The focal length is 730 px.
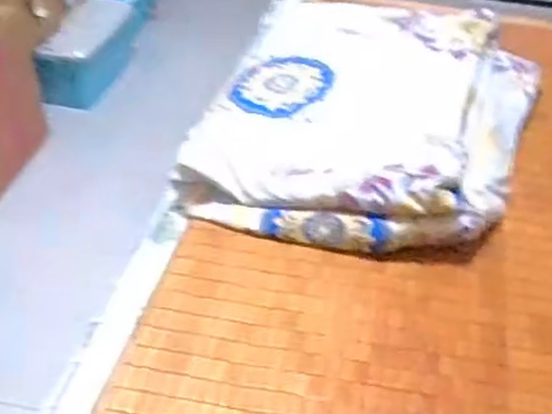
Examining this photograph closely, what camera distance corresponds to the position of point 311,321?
3.336 feet

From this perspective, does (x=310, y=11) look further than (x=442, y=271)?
Yes

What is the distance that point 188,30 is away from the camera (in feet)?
8.15

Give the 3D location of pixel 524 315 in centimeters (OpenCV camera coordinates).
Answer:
(35.7, 15.6, 102.4)

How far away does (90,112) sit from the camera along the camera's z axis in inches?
85.25

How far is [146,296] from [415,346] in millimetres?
390

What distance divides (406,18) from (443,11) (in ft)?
0.27

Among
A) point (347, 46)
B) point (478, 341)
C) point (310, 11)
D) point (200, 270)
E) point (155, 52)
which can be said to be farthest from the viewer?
point (155, 52)

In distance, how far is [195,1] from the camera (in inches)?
104.77

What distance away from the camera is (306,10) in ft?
4.84

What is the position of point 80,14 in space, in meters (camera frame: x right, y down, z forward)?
(-0.574, -0.568, 2.186)

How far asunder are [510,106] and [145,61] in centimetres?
132.0

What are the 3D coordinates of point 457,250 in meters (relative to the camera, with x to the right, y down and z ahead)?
(0.276, 0.066, 1.090)

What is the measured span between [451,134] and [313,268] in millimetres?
307

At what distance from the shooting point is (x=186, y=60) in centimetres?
232.0

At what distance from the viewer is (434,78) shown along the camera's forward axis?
1.23 metres

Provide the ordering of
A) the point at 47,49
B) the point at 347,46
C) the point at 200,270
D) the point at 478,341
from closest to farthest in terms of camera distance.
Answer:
the point at 478,341, the point at 200,270, the point at 347,46, the point at 47,49

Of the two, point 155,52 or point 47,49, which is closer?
point 47,49

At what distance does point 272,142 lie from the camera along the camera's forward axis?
1172 mm

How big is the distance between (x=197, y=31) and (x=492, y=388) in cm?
184.4

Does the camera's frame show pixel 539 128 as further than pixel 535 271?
Yes

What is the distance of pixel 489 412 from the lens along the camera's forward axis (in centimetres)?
91.1

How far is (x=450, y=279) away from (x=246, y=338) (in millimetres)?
317
